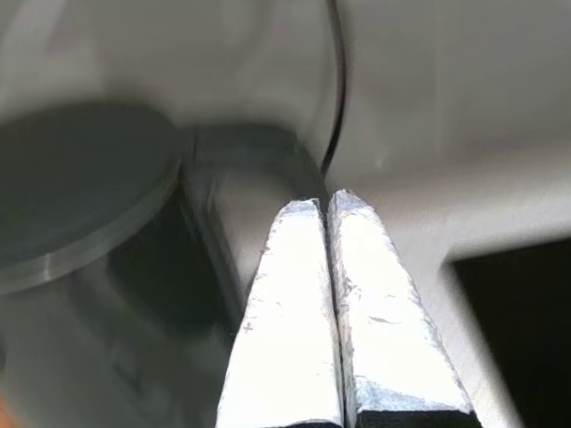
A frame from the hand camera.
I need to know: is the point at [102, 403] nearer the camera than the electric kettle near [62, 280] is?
No.
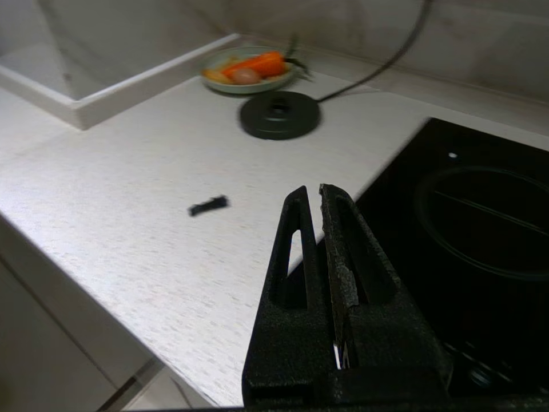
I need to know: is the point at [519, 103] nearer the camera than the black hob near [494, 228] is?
No.
